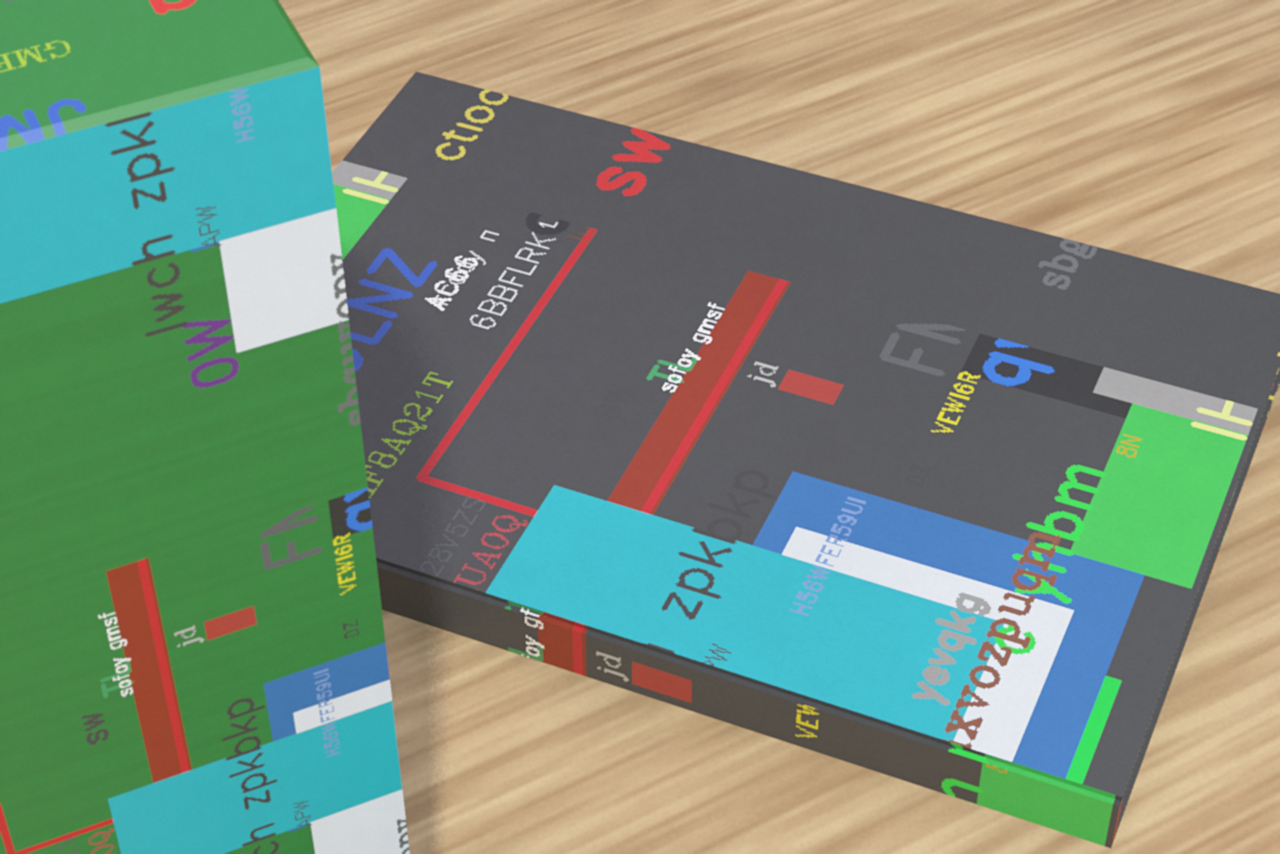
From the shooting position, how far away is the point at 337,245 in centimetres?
24.8

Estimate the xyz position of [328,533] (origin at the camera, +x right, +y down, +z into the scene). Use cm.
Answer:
(-3.4, 1.2, 27.4)

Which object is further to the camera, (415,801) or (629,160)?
(629,160)

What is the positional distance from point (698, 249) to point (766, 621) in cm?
9.1

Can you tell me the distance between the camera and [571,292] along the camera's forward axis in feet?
1.482

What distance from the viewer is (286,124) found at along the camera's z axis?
23.6cm

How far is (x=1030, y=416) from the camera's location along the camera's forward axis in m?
0.428

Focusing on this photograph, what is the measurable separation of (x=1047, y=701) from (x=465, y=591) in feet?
0.304

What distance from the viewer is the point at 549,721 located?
39.5 cm

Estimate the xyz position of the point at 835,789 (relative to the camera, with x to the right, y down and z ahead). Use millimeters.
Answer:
(30, 55, 385)

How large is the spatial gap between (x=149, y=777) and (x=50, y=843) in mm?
14

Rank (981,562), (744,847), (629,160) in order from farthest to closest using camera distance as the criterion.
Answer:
(629,160)
(981,562)
(744,847)

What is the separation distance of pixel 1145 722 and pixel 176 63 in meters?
0.204

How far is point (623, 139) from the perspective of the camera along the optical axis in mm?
484

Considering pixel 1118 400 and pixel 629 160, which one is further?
pixel 629 160

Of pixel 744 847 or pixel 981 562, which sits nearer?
pixel 744 847

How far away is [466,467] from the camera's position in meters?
0.420

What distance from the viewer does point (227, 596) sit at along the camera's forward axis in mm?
274

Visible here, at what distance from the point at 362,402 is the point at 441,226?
0.159 ft

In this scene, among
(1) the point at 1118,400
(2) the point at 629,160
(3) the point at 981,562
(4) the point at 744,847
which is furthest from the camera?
(2) the point at 629,160

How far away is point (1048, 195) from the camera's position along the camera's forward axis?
0.489 metres

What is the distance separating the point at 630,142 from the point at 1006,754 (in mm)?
160

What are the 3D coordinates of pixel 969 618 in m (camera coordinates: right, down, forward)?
(0.052, 0.030, 0.395)
